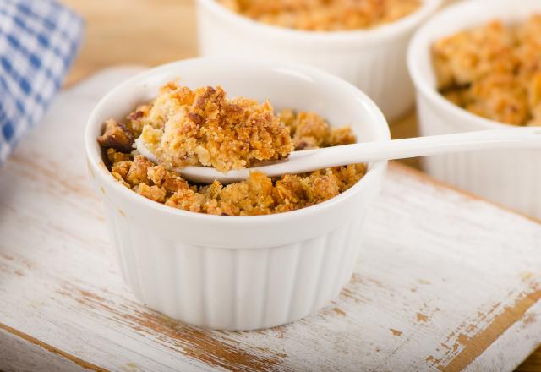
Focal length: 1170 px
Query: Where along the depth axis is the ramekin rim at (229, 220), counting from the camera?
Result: Approximately 331 mm.
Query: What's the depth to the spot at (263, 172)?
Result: Approximately 350 mm.
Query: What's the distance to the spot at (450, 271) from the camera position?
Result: Approximately 395 mm.
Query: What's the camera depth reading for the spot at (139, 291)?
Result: Approximately 372 mm.
